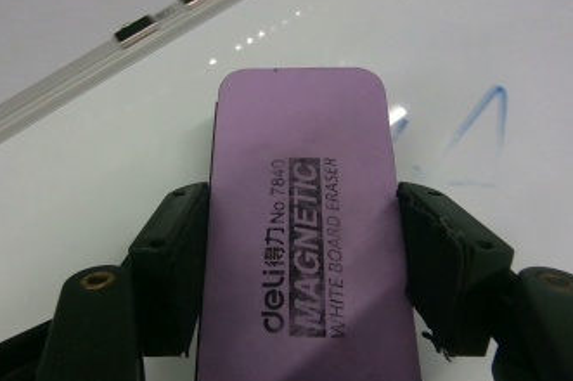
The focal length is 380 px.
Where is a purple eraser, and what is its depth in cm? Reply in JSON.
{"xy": [309, 342], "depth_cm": 7.8}
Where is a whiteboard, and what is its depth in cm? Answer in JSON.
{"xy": [502, 66], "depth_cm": 14.4}
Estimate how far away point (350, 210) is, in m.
0.09
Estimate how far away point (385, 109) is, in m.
0.10
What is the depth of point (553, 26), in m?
0.15
